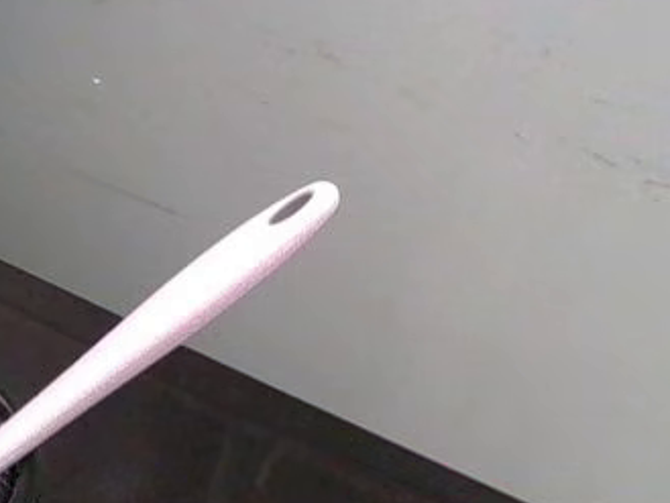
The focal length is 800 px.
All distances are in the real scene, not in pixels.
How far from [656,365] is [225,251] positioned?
62.9 centimetres

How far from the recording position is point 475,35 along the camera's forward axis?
0.663m

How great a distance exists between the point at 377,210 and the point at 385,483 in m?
0.360

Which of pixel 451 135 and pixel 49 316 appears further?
pixel 451 135

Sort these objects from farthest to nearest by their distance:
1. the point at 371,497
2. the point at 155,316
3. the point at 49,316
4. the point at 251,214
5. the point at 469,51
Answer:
the point at 251,214 → the point at 469,51 → the point at 49,316 → the point at 371,497 → the point at 155,316

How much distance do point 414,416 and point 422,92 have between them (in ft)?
0.990

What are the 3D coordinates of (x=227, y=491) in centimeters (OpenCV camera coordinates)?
(-4.8, 10.6, 34.6)

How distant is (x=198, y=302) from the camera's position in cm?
16.8

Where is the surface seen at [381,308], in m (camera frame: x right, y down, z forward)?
(0.041, 0.053, 0.746)

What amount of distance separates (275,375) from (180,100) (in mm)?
278

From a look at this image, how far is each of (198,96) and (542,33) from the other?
28.6 cm

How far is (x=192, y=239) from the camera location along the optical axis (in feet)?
2.482

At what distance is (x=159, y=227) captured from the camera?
0.757 m

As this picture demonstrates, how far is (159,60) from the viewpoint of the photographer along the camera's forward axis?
0.709 metres

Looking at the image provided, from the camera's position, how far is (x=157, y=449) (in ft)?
1.158

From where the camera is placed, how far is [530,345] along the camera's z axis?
73.3cm

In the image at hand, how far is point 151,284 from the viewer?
778mm

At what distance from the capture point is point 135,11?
2.296ft

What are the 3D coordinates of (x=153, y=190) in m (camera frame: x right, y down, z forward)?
(-0.171, -0.058, 0.747)

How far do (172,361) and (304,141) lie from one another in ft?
1.120

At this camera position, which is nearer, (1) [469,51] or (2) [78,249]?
(1) [469,51]

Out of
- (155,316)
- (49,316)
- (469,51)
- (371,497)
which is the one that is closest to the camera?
(155,316)
